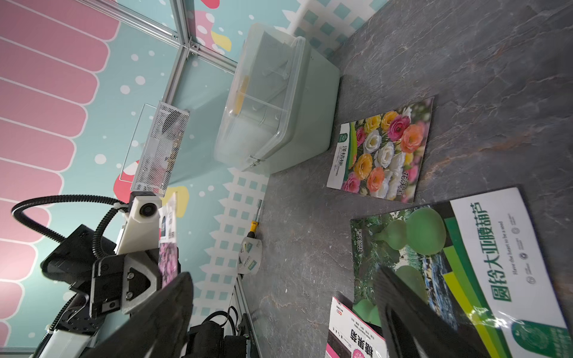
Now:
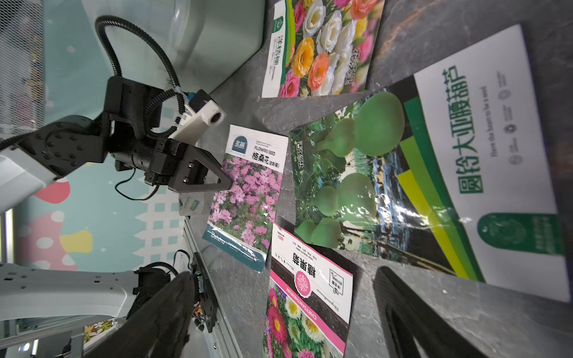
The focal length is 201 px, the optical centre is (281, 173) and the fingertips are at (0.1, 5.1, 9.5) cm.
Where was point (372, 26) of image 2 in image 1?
[417, 160]
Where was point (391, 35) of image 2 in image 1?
[431, 169]
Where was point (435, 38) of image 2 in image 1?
[463, 179]
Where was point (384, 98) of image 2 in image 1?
[429, 212]
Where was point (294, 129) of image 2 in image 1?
[354, 218]
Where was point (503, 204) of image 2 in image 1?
[527, 314]
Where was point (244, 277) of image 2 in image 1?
[297, 348]
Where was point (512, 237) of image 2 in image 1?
[538, 343]
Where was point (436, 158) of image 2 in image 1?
[472, 267]
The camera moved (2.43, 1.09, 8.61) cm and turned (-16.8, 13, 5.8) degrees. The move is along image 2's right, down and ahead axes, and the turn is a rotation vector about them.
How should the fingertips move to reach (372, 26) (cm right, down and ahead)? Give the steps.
Same point in image 1: (417, 160)
Lens distortion: small, but non-square pixels can throw off triangulation
Estimated depth ~ 15.9 cm
Right of the camera ~ 7.2 cm
Down from the camera ~ -10.9 cm
From the fingertips = (right, down, depth) - fingertips = (7.2, -10.9, 15.9) - (0.1, 5.1, 9.5) = (7.1, -16.0, 6.4) cm
Would closing now pinch that exact spot? no
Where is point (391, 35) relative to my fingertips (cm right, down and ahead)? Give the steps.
Same point in image 1: (431, 169)
Lens distortion: small, but non-square pixels can throw off triangulation
Estimated depth ~ 15.0 cm
Right of the camera ~ 8.2 cm
Down from the camera ~ -9.6 cm
From the fingertips = (right, down, depth) - fingertips = (8.2, -9.6, 15.0) - (0.1, 5.1, 9.5) = (8.1, -14.7, 5.5) cm
Would closing now pinch that exact spot? no
